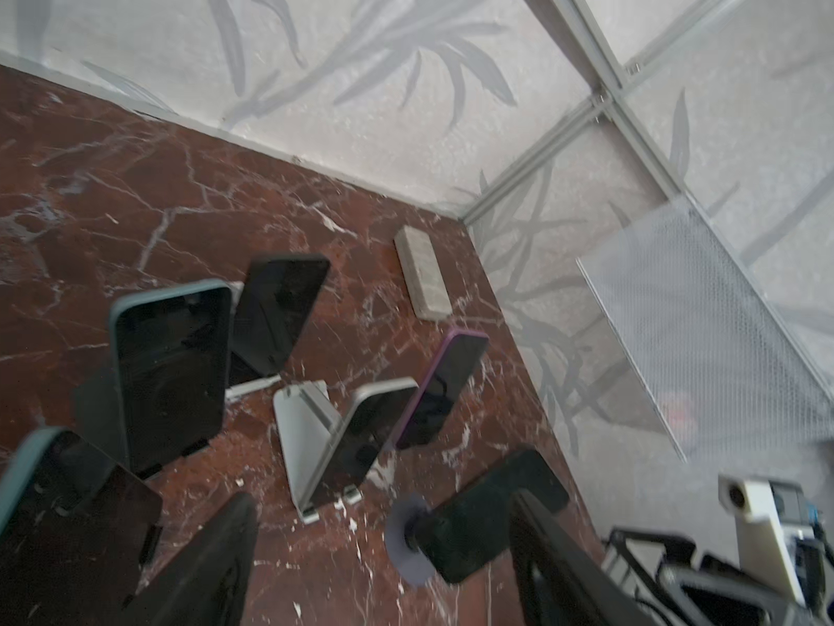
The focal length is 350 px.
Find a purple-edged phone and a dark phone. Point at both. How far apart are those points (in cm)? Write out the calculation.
Purple-edged phone: pixel (462, 348), depth: about 36.6 cm
Dark phone: pixel (462, 536), depth: about 34.2 cm
Offset across the image: about 16.8 cm
Depth offset = 36.6 - 34.2 = 2.4 cm
Total distance = sqrt(offset across the image^2 + depth offset^2) = sqrt(16.8^2 + 2.4^2) = 17.0 cm
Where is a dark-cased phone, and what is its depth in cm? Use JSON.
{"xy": [170, 327], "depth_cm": 21.4}
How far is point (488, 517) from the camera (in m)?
0.34
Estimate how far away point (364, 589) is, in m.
0.34
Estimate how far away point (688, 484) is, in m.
0.61
